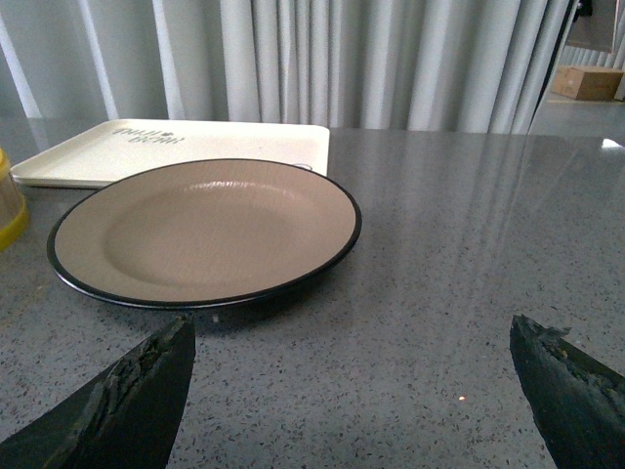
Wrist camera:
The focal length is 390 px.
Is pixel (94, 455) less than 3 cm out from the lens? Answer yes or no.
No
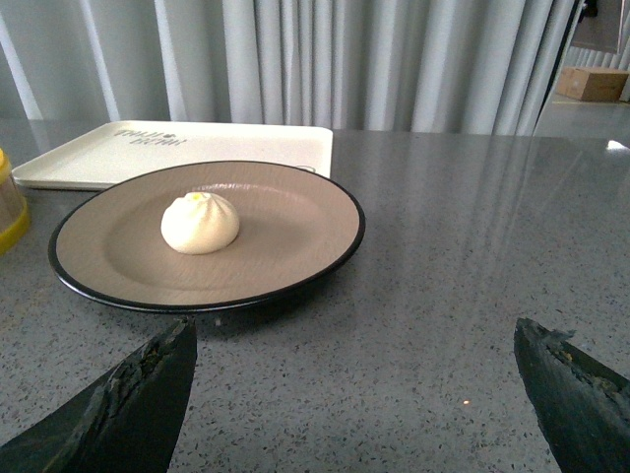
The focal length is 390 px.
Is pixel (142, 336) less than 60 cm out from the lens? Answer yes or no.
Yes
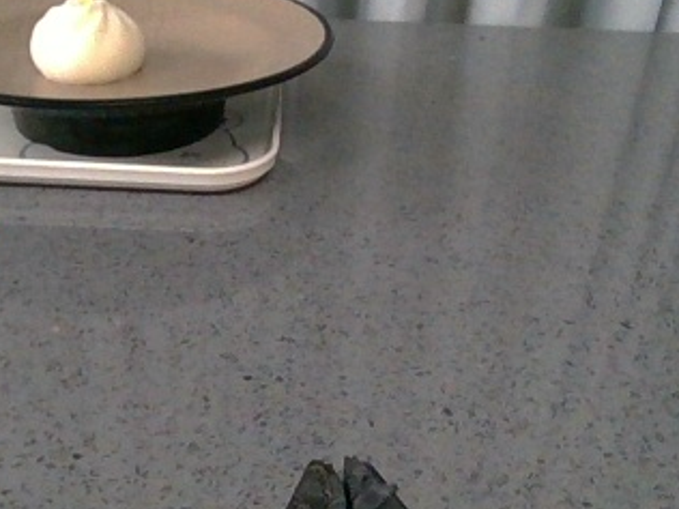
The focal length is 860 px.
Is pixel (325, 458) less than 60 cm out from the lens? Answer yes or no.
Yes
